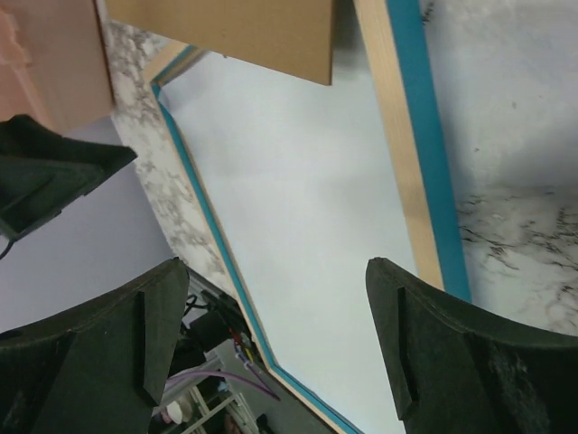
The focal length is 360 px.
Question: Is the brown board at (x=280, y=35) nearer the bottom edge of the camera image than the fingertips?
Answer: No.

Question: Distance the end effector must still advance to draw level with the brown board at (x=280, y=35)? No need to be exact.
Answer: Roughly 4 inches.

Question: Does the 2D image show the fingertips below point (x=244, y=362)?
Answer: No.

